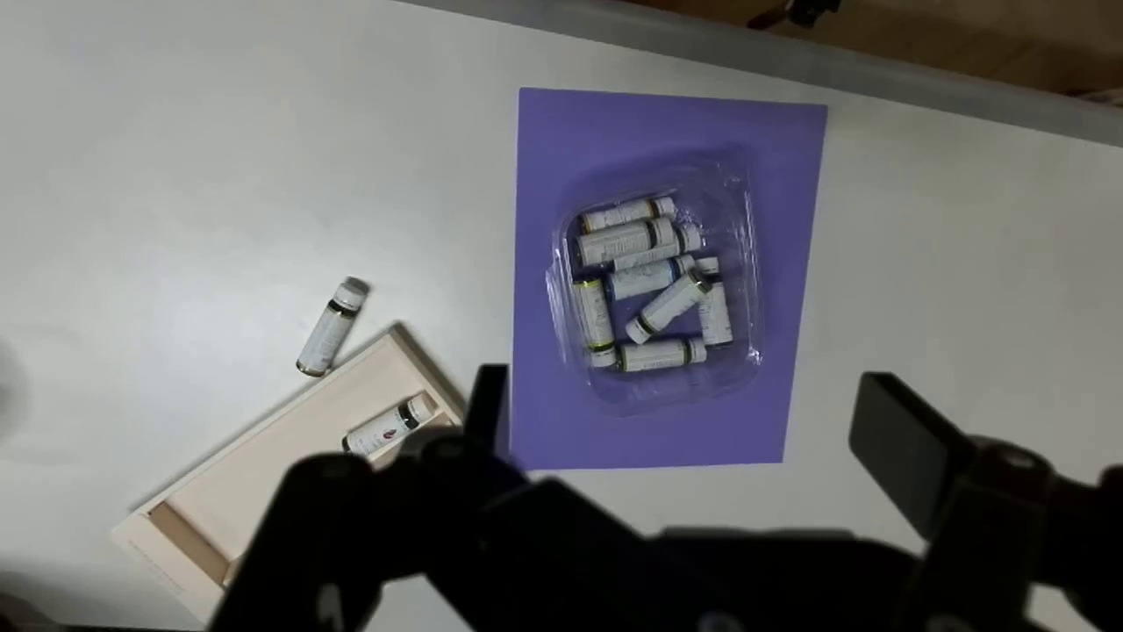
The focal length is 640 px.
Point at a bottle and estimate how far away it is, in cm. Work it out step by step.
Location: (337, 319)
Edges: (308, 374), (357, 279)
Span in pixels = √((357 − 308)² + (374 − 279)²) = 107 px
Physical span ≈ 8.9 cm
Depth = focal length × physical span ÷ span in pixels = 640 × 8.9 ÷ 107 = 53.2 cm
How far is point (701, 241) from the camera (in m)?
0.549
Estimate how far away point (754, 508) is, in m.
0.635
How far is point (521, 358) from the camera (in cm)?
56.3
